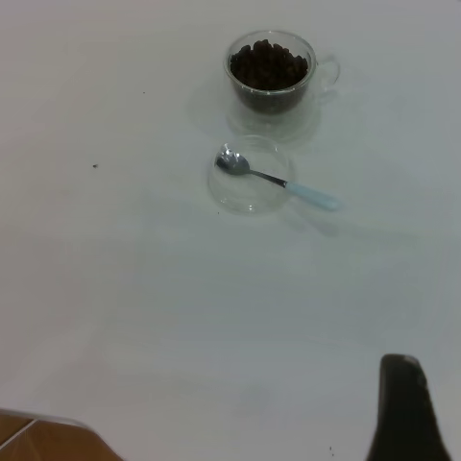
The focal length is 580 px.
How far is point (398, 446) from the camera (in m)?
0.089
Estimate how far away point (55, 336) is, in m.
0.472
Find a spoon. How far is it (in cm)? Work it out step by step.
Location: (231, 162)
Edge pixels: (218, 154), (332, 211)
Size in the image = √((332 - 218)² + (211 - 154)²) = 127 px
Actual size ≈ 12.5 cm
Distance from the camera = focal length · actual size / size in the image = 580 · 12.5 / 127 = 57.1 cm
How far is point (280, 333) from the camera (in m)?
0.481
